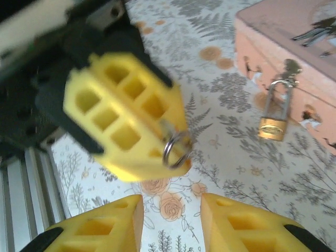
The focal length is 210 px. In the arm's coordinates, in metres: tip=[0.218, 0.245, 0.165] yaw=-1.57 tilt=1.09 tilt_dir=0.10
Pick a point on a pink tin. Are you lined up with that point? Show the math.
Pink tin: at (283, 47)
Going straight down, the gripper lands at: (199, 245)
Offset right in the image ≈ 0.120 m
Offset up in the image ≈ 0.178 m
Image right, in the arm's axes = (cos(yaw), sin(yaw)) = (cos(-1.57), sin(-1.57)) = (0.001, -1.000)
Image up, in the arm's axes = (-sin(yaw), cos(yaw)) = (1.000, 0.001)
Move = offset right × image right + offset up × image up = 0.120 × (0.001, -1.000) + 0.178 × (1.000, 0.001) = (0.178, -0.120) m
New position = tip + move = (0.218, 0.245) + (0.178, -0.120) = (0.396, 0.125) m
Length of the move = √(0.178² + (-0.120)²) = 0.215 m
Lined up (within 0.02 m)? 0.215 ≥ 0.02, so no
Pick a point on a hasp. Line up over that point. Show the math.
Hasp: at (289, 69)
Going straight down, the gripper lands at: (199, 245)
Offset right in the image ≈ 0.123 m
Offset up in the image ≈ 0.158 m
Image right, in the arm's axes = (cos(yaw), sin(yaw)) = (cos(-1.57), sin(-1.57)) = (0.001, -1.000)
Image up, in the arm's axes = (-sin(yaw), cos(yaw)) = (1.000, 0.001)
Move = offset right × image right + offset up × image up = 0.123 × (0.001, -1.000) + 0.158 × (1.000, 0.001) = (0.158, -0.123) m
New position = tip + move = (0.218, 0.245) + (0.158, -0.123) = (0.376, 0.122) m
Length of the move = √(0.158² + (-0.123)²) = 0.200 m
Lined up before moving (within 0.02 m)? 0.200 ≥ 0.02, so no
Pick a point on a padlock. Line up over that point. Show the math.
Padlock: at (273, 128)
Going straight down, the gripper lands at: (199, 245)
Offset right in the image ≈ 0.103 m
Offset up in the image ≈ 0.117 m
Image right, in the arm's axes = (cos(yaw), sin(yaw)) = (cos(-1.57), sin(-1.57)) = (0.001, -1.000)
Image up, in the arm's axes = (-sin(yaw), cos(yaw)) = (1.000, 0.001)
Move = offset right × image right + offset up × image up = 0.103 × (0.001, -1.000) + 0.117 × (1.000, 0.001) = (0.117, -0.103) m
New position = tip + move = (0.218, 0.245) + (0.117, -0.103) = (0.335, 0.142) m
Length of the move = √(0.117² + (-0.103)²) = 0.156 m
Lined up before moving (within 0.02 m)? 0.156 ≥ 0.02, so no
